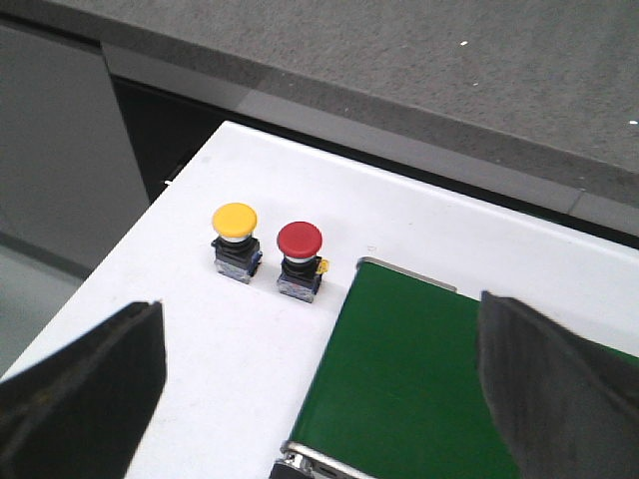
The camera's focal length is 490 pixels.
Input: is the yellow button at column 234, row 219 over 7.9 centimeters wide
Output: No
